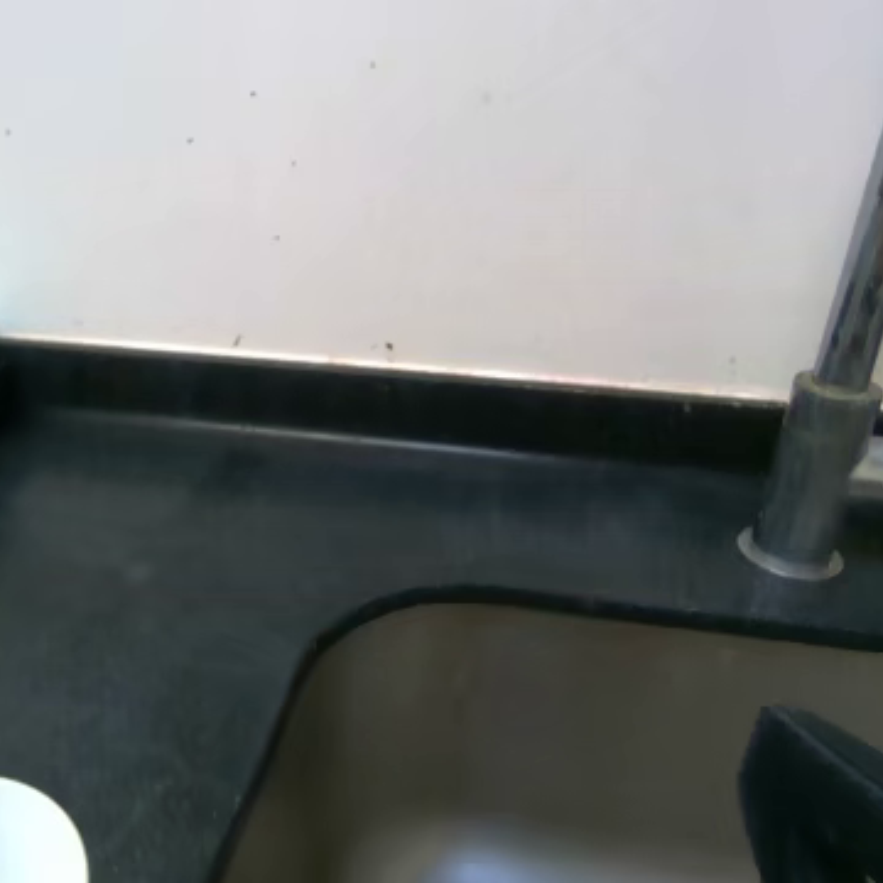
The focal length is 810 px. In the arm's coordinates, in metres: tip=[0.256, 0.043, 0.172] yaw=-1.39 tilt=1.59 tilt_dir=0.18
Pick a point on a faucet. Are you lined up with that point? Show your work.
Faucet: at (849, 322)
Spot straight below the gripper: below the image
Gap right in the image ≈ 0.207 m
Gap up in the image ≈ 0.265 m
Image right, in the arm's axes = (cos(yaw), sin(yaw)) = (cos(-1.39), sin(-1.39)) = (0.180, -0.984)
Image up, in the arm's axes = (-sin(yaw), cos(yaw)) = (0.984, 0.180)
Move = gap right · image right + gap up · image up = 0.207 · (0.180, -0.984) + 0.265 · (0.984, 0.180) = (0.298, -0.156) m
New position = tip + move = (0.256, 0.043) + (0.298, -0.156) = (0.554, -0.113) m
Distance to move = √(0.298² + (-0.156)²) = 0.336 m
Lined up (within 0.02 m)? 0.336 ≥ 0.02, so no
